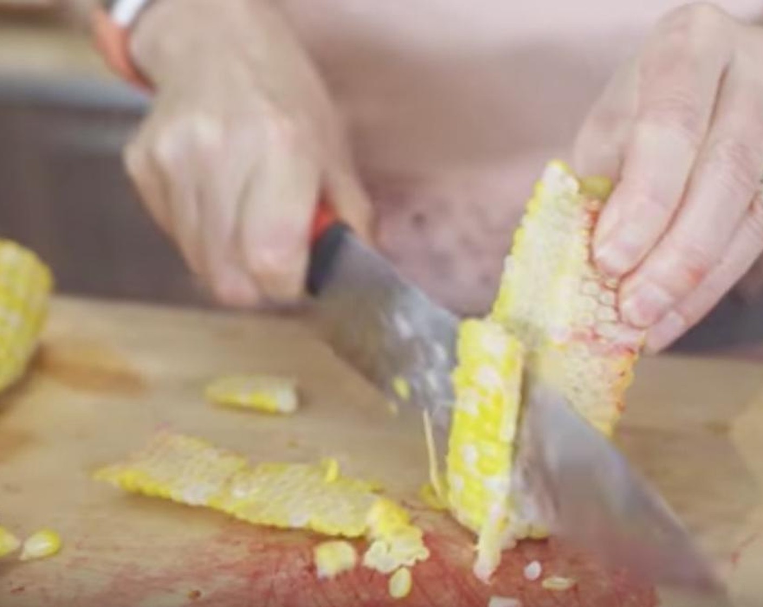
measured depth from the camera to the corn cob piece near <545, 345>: 0.747 metres.
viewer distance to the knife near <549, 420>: 0.730 metres.
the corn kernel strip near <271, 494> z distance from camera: 0.778 metres.
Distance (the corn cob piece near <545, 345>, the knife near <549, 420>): 0.029 metres.
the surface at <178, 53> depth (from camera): 0.885 metres.
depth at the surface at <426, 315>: 0.787 metres.
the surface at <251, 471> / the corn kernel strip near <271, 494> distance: 0.021 metres.
